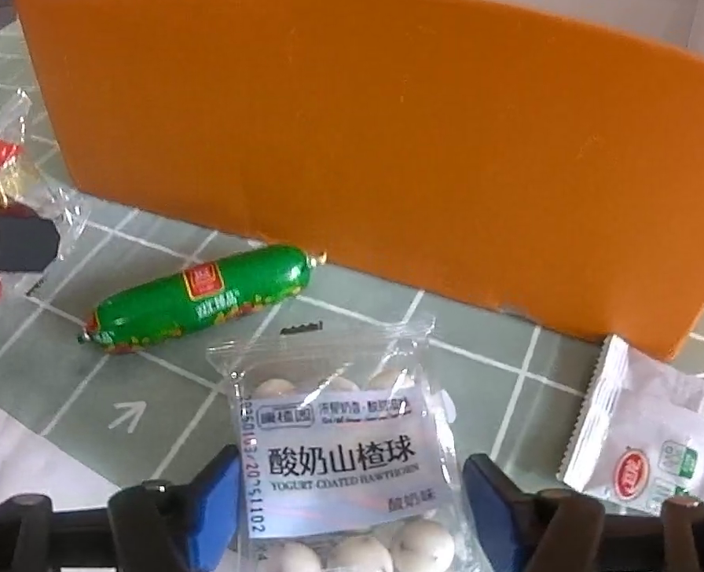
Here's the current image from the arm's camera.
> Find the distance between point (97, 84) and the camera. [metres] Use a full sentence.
Looking through the camera, point (97, 84) is about 0.220 m away.
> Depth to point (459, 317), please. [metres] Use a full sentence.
Point (459, 317) appears at a camera distance of 0.219 m.
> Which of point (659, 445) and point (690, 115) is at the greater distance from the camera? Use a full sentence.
Of point (659, 445) and point (690, 115), the more distant from the viewpoint is point (659, 445).
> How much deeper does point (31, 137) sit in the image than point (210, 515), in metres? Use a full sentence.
The range offset of point (31, 137) beyond point (210, 515) is 0.231 m.
